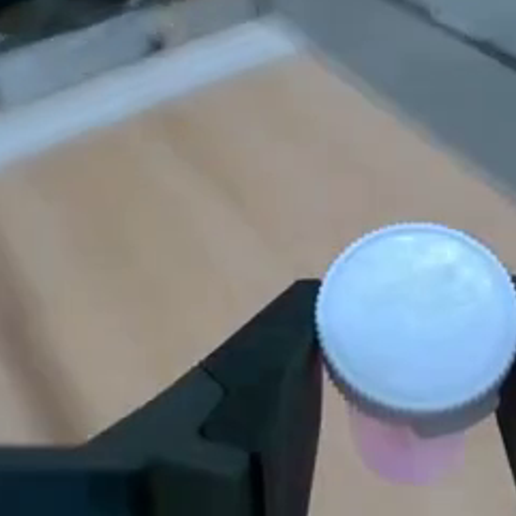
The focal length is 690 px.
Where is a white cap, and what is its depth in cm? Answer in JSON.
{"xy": [420, 311], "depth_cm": 9.4}
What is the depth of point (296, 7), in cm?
249.3
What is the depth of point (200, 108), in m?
0.376
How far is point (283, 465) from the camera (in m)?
0.076
